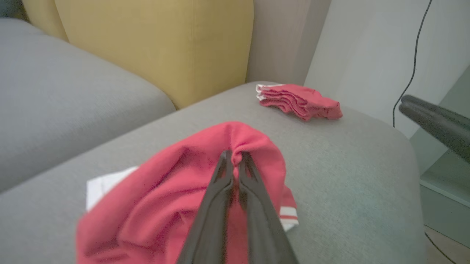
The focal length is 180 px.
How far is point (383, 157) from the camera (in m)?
0.342
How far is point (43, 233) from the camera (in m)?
0.188
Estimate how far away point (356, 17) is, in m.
0.673
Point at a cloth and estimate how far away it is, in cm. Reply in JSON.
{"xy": [297, 99], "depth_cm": 36.9}
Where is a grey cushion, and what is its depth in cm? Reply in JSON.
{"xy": [353, 176], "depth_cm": 29.3}
